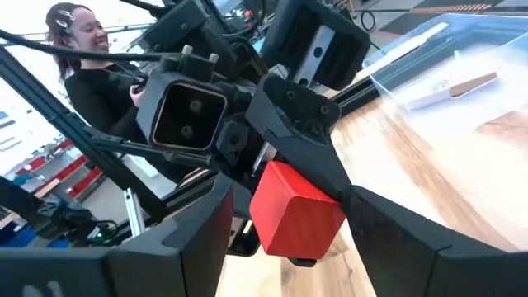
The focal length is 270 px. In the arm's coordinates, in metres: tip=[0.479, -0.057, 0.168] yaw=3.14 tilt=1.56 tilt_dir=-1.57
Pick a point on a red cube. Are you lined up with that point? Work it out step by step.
Red cube: at (294, 209)
Where the gripper would land if it went straight down: (292, 194)
Error right in the image ≈ -0.002 m
Error up in the image ≈ -0.006 m
Image right, in the arm's axes = (cos(yaw), sin(yaw)) = (cos(3.14), sin(3.14)) = (-1.000, 0.002)
Image up, in the arm's axes = (-sin(yaw), cos(yaw)) = (-0.002, -1.000)
Move = error right × image right + error up × image up = -0.002 × (-1.000, 0.002) + (-0.006) × (-0.002, -1.000) = (0.002, 0.006) m
New position = tip + move = (0.479, -0.057) + (0.002, 0.006) = (0.481, -0.051) m
Length of the move = √(0.002² + 0.006²) = 0.006 m
Lined up (within 0.02 m)? 0.006 < 0.02, so yes
